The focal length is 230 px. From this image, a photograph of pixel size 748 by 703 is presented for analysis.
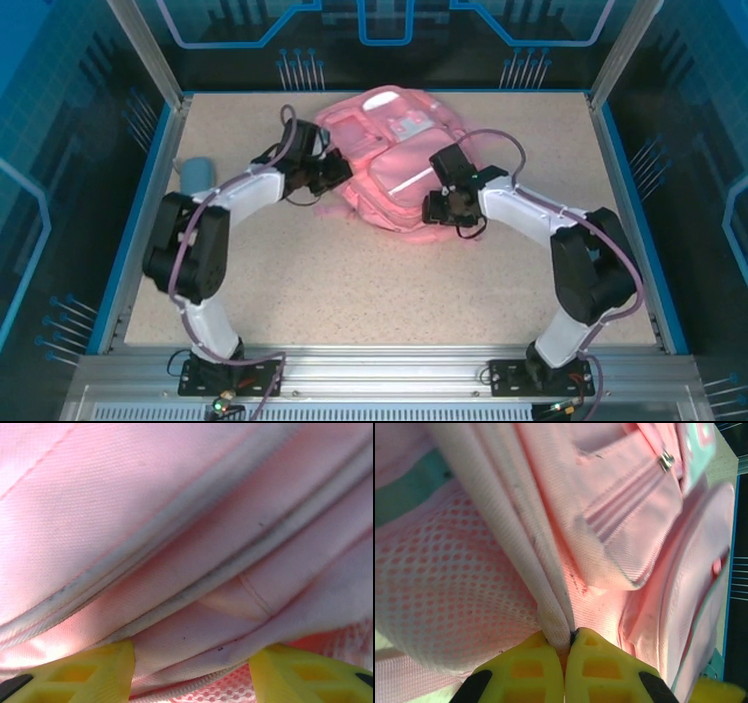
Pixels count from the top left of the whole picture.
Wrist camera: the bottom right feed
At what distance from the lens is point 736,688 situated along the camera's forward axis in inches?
9.53

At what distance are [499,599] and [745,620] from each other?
28.75 inches

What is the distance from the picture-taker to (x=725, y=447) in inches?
20.06

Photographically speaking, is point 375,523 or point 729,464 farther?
point 729,464

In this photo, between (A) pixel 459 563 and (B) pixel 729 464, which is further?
(B) pixel 729 464

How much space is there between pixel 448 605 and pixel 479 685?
4.4 centimetres

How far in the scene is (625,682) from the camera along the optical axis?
0.188ft

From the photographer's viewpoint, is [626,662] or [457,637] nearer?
[626,662]

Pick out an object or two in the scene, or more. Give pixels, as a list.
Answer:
- bag (550, 598)

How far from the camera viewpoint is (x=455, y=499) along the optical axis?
0.089 meters

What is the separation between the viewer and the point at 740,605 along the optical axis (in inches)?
23.85

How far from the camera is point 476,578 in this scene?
0.091 metres

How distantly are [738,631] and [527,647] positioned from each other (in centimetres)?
73.7

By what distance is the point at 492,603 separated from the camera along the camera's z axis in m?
0.095

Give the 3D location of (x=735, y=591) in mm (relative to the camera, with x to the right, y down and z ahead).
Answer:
(477, 80, 615)

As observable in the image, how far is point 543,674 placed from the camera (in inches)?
2.41

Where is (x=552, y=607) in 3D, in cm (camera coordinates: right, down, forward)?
(-0.3, 1.6, 8.1)
